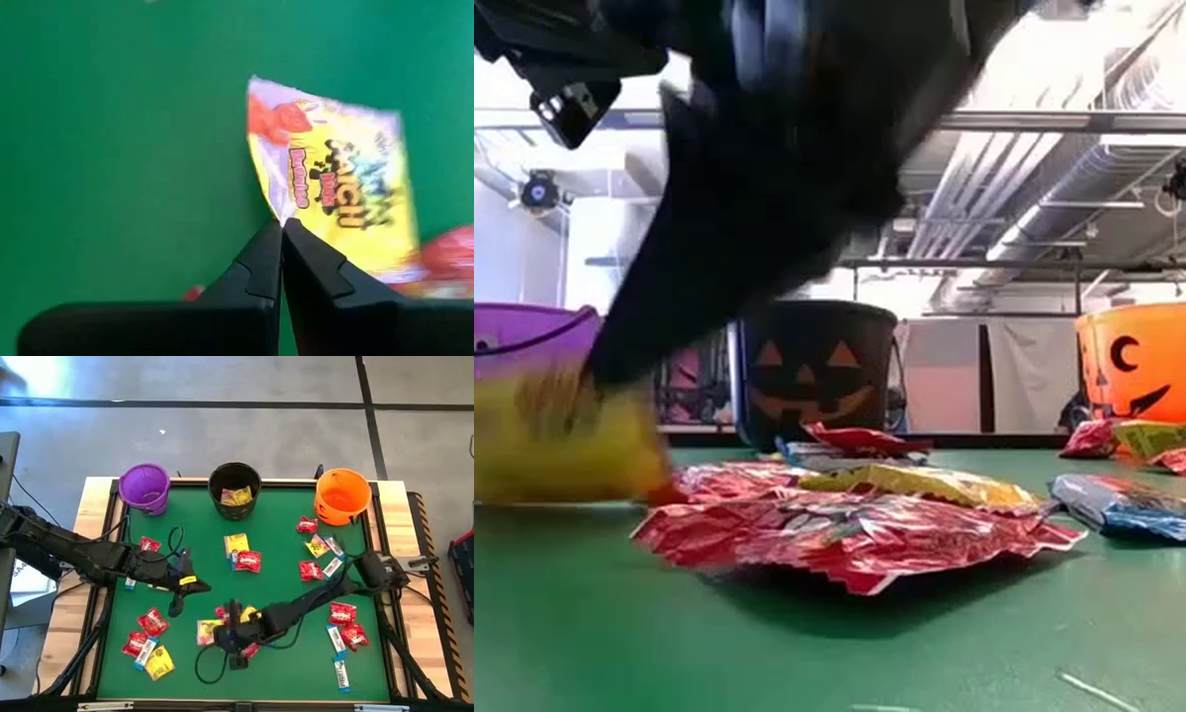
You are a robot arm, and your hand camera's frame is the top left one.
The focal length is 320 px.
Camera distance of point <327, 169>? 13.4 cm.
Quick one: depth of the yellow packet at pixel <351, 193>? 13.3 cm.
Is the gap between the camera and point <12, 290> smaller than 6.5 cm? No.
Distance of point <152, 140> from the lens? 15.6 cm.
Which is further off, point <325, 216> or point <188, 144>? Point <188, 144>.
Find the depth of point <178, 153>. 15.4 cm.
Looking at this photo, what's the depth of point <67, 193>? 14.9 cm.
